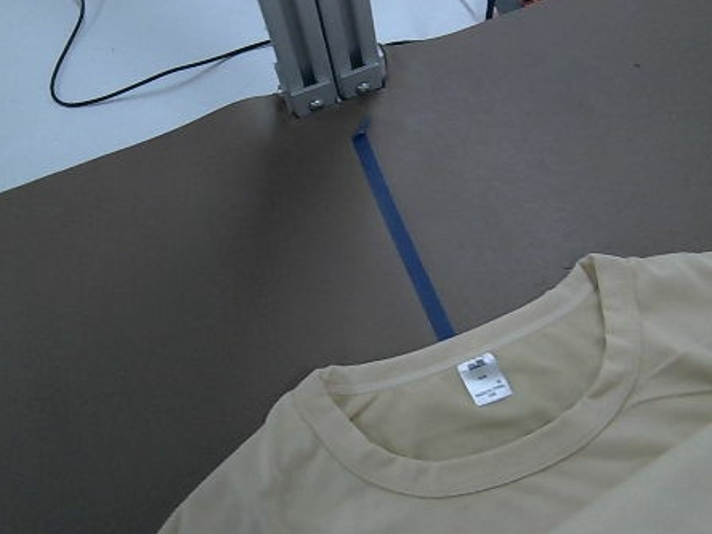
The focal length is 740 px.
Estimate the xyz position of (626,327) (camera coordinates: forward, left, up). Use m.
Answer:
(0.395, -0.145, -0.033)

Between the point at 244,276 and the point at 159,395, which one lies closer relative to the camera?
the point at 159,395

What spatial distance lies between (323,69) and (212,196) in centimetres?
10.6

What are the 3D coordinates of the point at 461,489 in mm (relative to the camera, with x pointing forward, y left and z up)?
(367, -52, -111)

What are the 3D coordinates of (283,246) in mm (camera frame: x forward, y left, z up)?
(451, 44, 13)

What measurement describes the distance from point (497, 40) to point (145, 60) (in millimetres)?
348

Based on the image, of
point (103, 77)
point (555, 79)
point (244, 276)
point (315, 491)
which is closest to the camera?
point (315, 491)

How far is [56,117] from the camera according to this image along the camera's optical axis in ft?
2.204

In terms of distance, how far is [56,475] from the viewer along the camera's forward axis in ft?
1.320

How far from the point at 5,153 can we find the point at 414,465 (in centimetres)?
48.5

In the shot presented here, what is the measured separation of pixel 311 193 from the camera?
466 mm

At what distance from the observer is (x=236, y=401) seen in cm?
40.8

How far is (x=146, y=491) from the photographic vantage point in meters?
0.391

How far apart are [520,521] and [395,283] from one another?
14.7 cm

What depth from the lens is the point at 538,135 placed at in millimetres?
463

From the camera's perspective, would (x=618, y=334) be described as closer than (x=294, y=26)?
Yes

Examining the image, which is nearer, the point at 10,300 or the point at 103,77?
the point at 10,300

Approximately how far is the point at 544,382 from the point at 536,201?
0.113 m

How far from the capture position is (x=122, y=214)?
478mm

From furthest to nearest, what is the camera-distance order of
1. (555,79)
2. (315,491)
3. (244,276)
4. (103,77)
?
(103,77)
(555,79)
(244,276)
(315,491)

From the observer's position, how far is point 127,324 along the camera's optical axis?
1.443 ft

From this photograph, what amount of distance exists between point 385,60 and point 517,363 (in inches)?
9.15

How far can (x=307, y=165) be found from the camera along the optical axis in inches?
18.76
